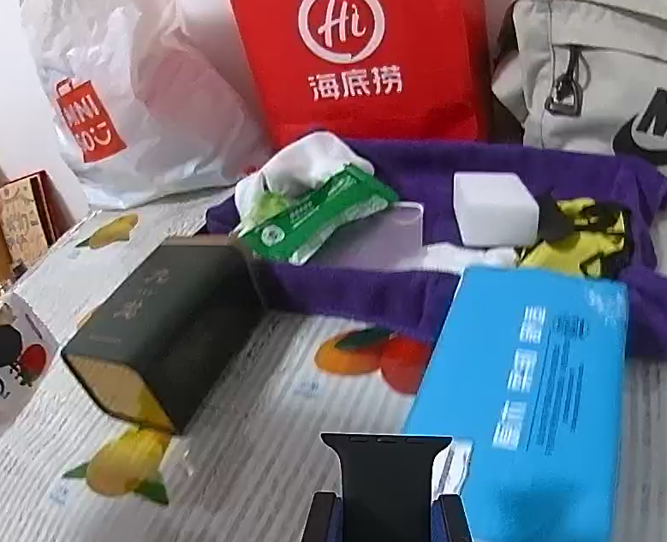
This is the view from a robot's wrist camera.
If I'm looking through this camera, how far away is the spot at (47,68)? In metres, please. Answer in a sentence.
Relative to the camera, the spot at (47,68) sits at a depth of 0.50 m.
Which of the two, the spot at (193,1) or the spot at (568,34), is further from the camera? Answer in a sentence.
Out of the spot at (193,1) and the spot at (568,34), the one further from the camera is the spot at (193,1).
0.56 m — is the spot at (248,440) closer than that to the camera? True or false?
True.
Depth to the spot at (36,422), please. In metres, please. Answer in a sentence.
The estimated depth of the spot at (36,422) from the camera is 0.34 m.
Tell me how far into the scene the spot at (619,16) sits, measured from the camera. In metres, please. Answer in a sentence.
Relative to the camera, the spot at (619,16) sits at a depth of 0.36 m.
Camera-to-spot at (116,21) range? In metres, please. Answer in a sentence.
In this image, the depth of the spot at (116,21) is roughly 0.46 m.
